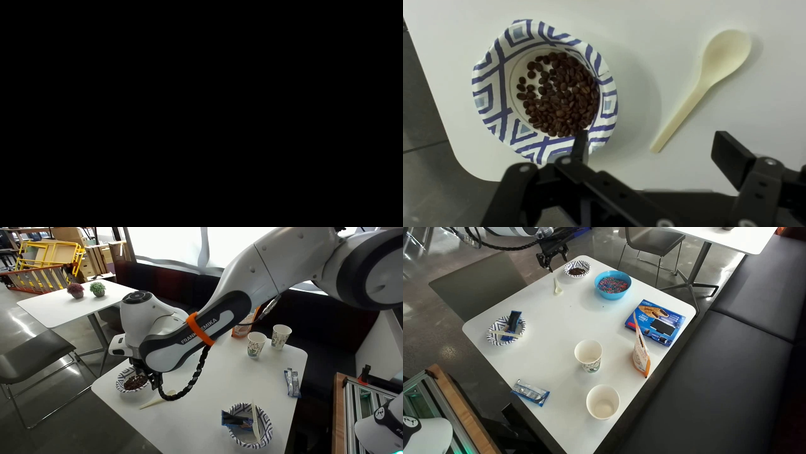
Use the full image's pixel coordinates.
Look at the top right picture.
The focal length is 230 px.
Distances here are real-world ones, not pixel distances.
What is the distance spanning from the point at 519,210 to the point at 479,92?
186 mm

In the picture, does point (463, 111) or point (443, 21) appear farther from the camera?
point (463, 111)

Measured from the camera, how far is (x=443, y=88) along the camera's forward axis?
27.9cm

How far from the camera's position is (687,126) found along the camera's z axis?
248 mm

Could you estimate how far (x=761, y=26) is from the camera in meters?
0.202

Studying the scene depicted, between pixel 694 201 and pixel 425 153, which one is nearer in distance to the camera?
pixel 694 201

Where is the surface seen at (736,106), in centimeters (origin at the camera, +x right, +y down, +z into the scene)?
(13.1, -0.8, 23.1)

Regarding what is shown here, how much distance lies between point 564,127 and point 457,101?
13.9cm

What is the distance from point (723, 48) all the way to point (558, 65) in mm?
158

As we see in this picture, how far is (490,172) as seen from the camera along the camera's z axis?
32.2 cm

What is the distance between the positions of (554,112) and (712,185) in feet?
0.666

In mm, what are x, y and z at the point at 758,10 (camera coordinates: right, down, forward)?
(131, -89, 198)

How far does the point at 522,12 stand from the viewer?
23.1cm

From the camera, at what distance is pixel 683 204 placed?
8.8 centimetres

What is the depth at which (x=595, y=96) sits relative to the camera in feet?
0.794

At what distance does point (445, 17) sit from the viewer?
24.7 cm

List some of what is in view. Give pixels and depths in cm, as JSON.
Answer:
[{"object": "white bowl", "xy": [497, 73], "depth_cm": 23.4}, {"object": "cream spoon", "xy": [727, 52], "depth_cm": 20.9}]

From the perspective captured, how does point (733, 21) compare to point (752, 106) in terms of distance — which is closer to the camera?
point (733, 21)
